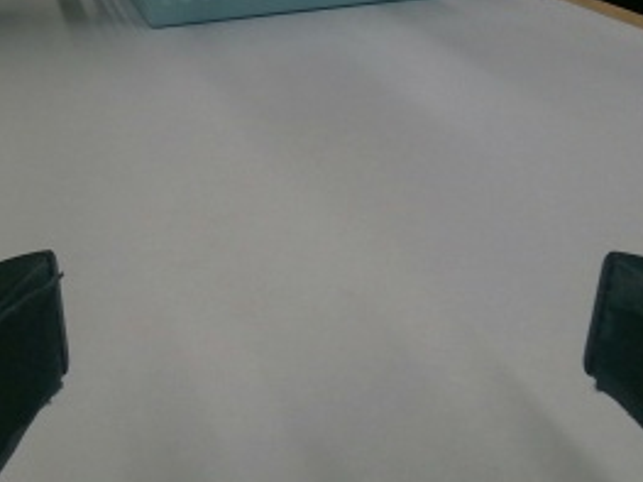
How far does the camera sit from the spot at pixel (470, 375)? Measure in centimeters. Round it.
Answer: ~17 centimeters
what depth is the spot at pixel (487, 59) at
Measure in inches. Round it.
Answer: ~15 inches
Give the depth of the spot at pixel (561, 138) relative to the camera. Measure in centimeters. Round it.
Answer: ~29 centimeters
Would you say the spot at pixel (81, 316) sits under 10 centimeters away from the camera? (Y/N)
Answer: N
